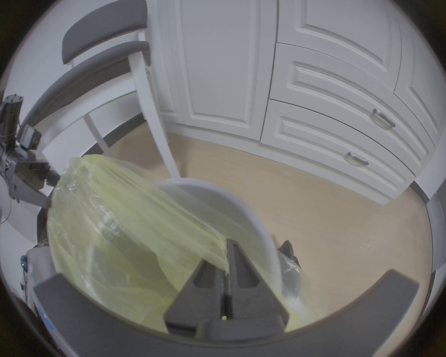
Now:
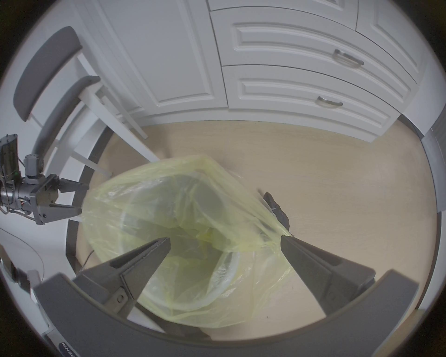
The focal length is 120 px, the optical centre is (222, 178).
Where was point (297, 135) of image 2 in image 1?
[319, 187]
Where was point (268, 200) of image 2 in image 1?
[286, 250]
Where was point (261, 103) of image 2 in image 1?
[294, 146]
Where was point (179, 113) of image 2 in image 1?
[209, 132]
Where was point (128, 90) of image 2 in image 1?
[169, 90]
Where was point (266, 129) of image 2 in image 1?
[290, 174]
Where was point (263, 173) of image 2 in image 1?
[281, 218]
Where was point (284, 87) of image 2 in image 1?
[320, 136]
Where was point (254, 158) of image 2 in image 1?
[274, 199]
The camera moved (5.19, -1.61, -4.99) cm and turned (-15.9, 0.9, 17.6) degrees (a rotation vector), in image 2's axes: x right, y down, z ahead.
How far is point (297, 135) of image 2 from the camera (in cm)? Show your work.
In image 1: (319, 187)
Lens distortion: too large to triangulate
Depth by eye ≈ 46.1 cm
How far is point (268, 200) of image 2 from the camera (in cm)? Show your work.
In image 1: (286, 250)
Lens distortion: too large to triangulate
Depth by eye ≈ 30.7 cm
